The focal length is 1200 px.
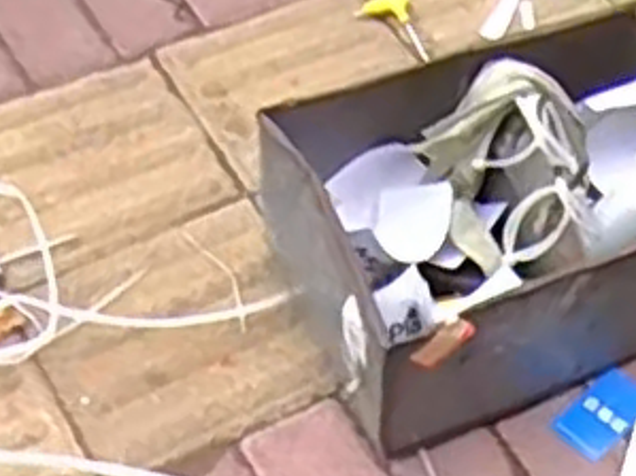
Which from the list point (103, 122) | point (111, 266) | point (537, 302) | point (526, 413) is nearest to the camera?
point (537, 302)

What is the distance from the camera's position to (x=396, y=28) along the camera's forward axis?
1401 millimetres

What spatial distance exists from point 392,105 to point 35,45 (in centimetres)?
51.3

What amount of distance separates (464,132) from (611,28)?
0.173 meters

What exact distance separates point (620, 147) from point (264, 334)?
1.245 feet

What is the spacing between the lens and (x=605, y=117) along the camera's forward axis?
113.3 centimetres

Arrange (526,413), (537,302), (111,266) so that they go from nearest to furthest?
(537,302) → (526,413) → (111,266)

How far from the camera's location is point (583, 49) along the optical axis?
1.123 metres

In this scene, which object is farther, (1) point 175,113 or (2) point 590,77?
(1) point 175,113

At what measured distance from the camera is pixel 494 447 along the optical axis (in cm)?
103.9

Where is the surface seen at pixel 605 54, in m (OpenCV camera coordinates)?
(0.269, -0.174, 1.121)

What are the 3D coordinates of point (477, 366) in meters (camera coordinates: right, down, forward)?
(0.129, 0.104, 0.964)

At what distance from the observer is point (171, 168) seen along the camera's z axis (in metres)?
1.280

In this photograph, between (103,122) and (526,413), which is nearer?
(526,413)

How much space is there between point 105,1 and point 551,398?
73.8 cm

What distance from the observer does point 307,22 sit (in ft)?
4.648

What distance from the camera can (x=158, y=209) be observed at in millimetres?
1253

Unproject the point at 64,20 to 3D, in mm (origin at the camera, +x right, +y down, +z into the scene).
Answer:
(-282, -245, 1445)

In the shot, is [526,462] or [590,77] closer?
[526,462]

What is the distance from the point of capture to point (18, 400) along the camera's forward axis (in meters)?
1.099

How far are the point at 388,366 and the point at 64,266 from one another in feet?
1.348

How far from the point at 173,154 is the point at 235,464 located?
0.379 metres

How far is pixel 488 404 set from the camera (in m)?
1.030
